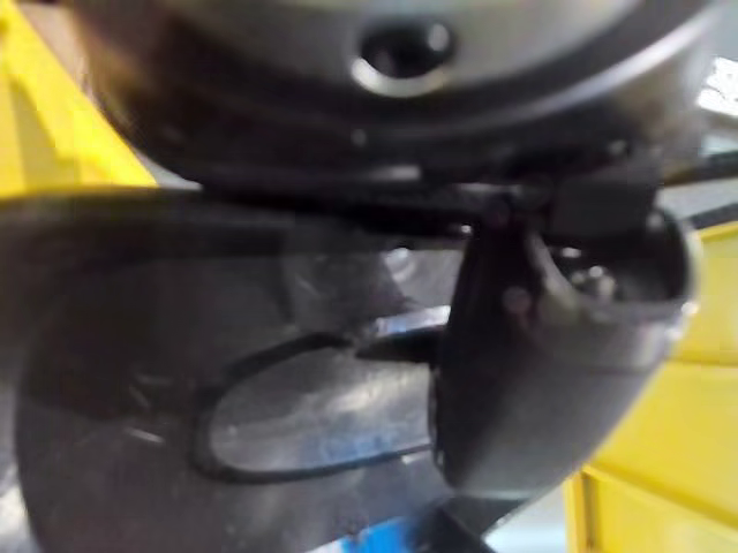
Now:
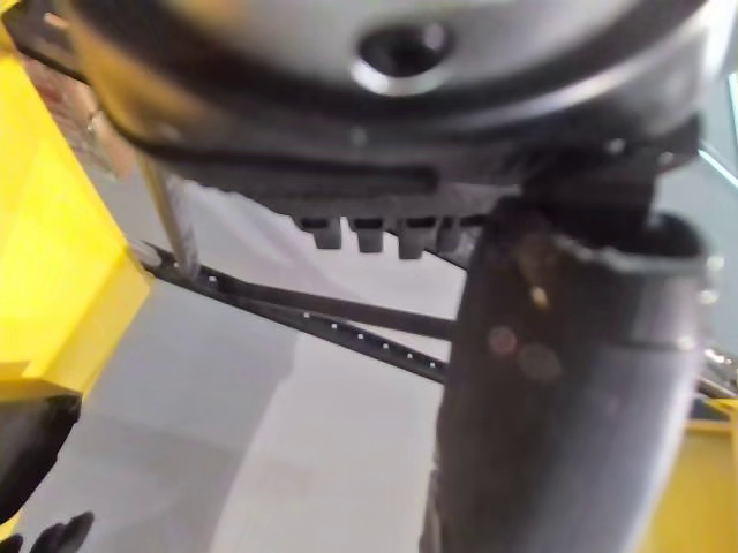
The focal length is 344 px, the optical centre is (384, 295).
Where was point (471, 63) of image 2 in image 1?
moved
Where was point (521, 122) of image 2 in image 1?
on the gripper
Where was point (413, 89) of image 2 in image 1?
moved
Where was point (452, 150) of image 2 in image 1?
on the gripper
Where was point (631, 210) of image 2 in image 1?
on the gripper
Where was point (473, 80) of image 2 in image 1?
moved
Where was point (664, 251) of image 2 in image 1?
on the gripper
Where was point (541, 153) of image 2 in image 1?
on the gripper
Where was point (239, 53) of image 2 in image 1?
on the gripper
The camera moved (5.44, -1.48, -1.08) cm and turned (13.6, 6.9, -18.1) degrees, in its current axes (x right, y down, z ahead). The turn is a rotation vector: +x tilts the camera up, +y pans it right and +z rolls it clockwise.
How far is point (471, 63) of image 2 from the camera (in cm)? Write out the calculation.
Same point in image 1: it moved, so can't triangulate
Estimated depth ~ 4.2 cm
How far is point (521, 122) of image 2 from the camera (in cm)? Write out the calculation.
Same point in image 1: it moves with the camera, so can't triangulate
Estimated depth ~ 4.5 cm
